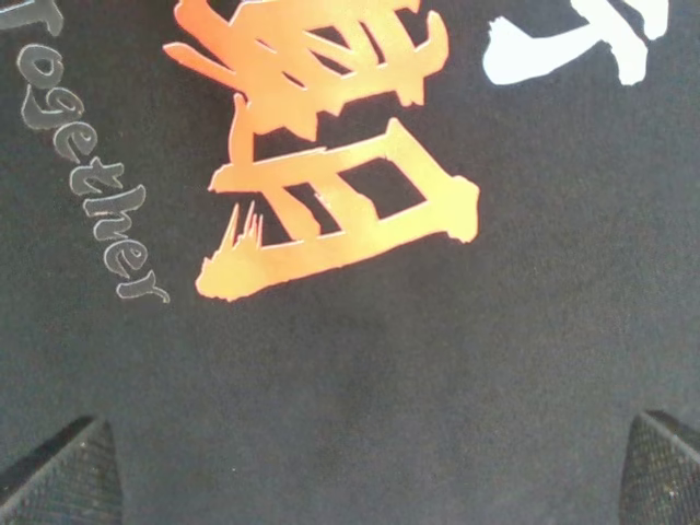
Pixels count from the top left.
<question>Camera-to-orange character @ [329, 209] range? Don't guess: give "not visible" if it isn't shown.</question>
<answer>Around 172 mm.</answer>
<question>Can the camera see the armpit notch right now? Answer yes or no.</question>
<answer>No.</answer>
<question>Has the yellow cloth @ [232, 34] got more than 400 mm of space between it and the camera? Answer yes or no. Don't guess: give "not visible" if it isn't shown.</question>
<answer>not visible</answer>
